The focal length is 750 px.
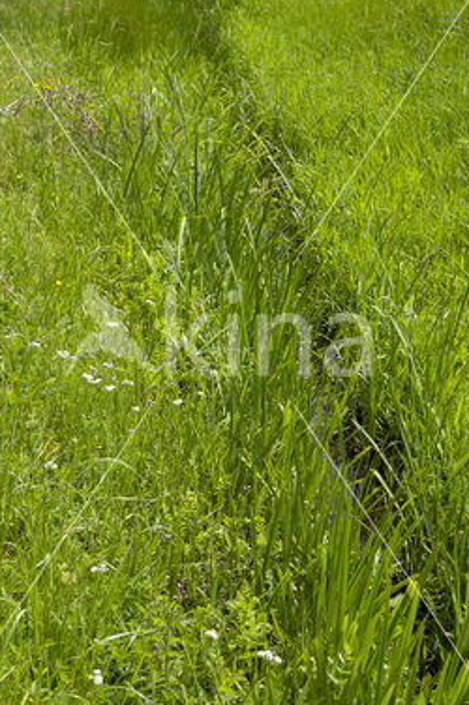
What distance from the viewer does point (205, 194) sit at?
11.2 feet

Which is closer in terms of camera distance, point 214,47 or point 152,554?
point 152,554

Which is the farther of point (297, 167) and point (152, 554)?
point (297, 167)

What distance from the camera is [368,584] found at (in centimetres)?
162

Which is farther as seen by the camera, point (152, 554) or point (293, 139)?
point (293, 139)

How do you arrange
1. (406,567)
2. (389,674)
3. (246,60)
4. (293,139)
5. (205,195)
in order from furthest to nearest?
(246,60), (293,139), (205,195), (406,567), (389,674)

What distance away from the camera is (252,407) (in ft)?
7.61

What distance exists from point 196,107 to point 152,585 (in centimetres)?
357

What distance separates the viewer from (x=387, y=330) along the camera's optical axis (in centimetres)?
268

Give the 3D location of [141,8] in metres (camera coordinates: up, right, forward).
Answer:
(3.32, -0.90, 7.19)

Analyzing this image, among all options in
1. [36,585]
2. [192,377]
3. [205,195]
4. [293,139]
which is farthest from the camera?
[293,139]

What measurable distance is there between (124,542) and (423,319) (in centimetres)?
140

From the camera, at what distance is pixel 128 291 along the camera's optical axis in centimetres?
309

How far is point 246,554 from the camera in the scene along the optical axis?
1.93 metres

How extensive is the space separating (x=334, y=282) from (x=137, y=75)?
3.10 meters

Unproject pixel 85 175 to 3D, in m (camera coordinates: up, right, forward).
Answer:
(0.91, -0.76, 3.82)

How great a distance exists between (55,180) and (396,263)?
1773 millimetres

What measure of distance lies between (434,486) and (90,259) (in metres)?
1.76

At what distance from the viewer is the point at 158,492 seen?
2064 mm

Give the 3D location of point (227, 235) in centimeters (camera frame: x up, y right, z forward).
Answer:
(49, -3, 311)

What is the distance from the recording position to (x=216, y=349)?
259 centimetres

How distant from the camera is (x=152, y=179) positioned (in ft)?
11.7

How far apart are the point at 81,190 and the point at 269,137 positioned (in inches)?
55.3
